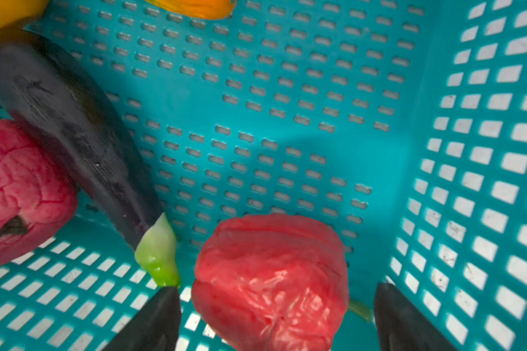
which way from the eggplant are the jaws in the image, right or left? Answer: right
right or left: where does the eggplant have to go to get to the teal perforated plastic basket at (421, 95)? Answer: right
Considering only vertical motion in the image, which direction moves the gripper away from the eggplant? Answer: down
